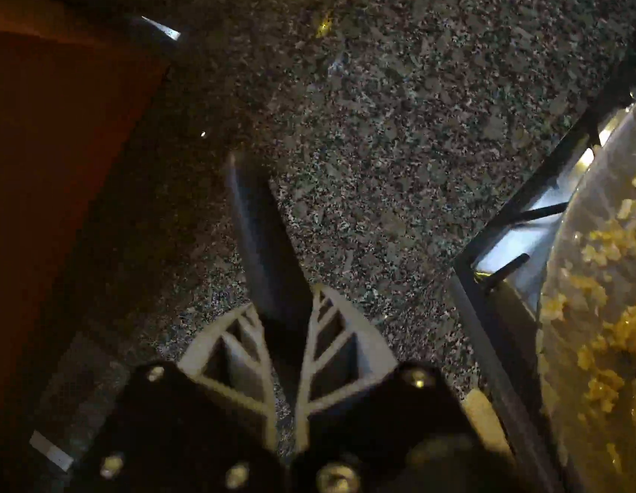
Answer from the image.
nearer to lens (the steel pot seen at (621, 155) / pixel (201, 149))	steel pot seen at (621, 155)
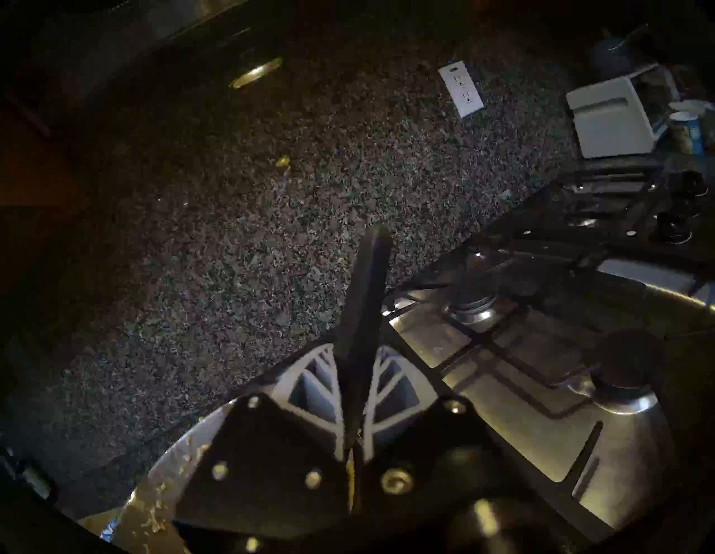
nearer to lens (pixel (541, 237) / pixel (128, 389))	pixel (541, 237)
